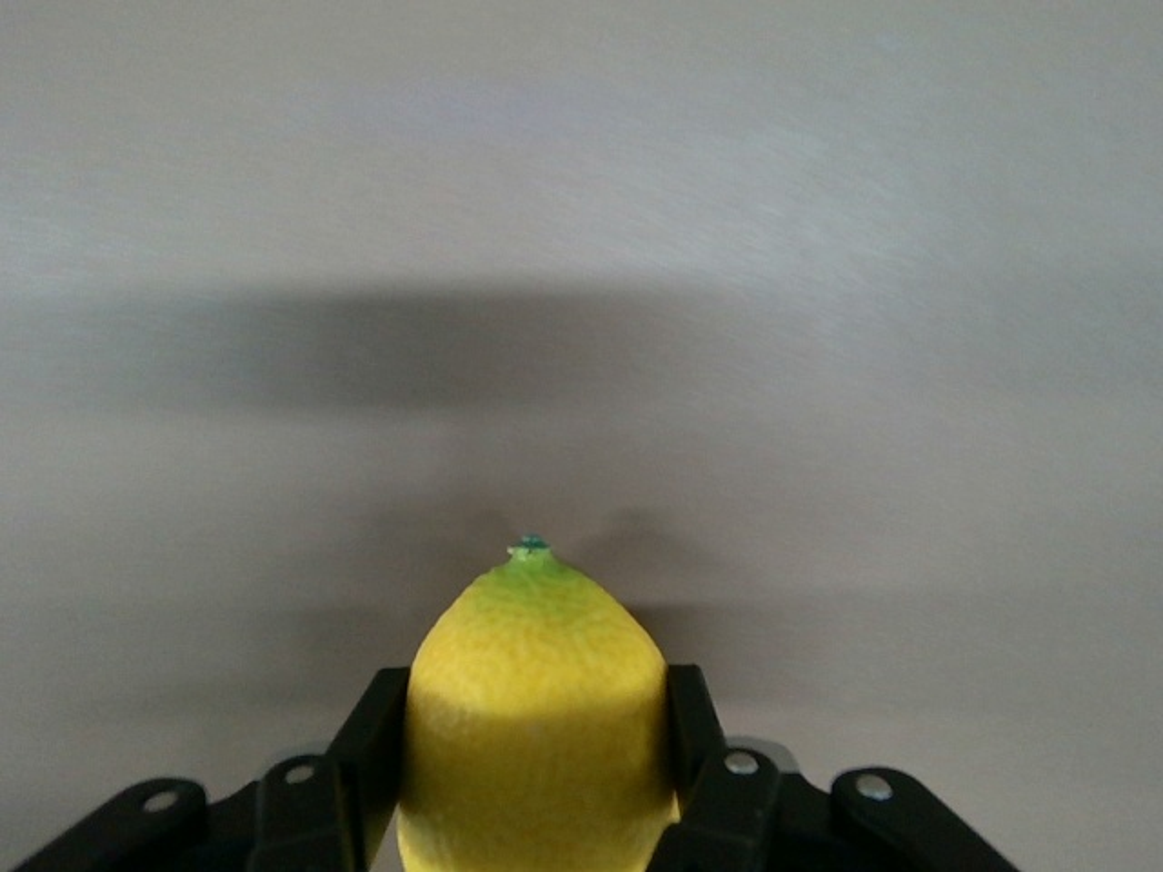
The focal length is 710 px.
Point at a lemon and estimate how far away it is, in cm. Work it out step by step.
Position in the image: (535, 716)
Edge pixels: (407, 704), (664, 704)
Span in pixels = 664 - 407 = 257 px
True span ≈ 5.0 cm
Depth = focal length · true span / span in pixels = 710 · 5.0 / 257 = 13.8 cm
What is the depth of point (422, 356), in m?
0.169
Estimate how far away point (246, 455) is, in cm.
17.5
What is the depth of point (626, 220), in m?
0.161
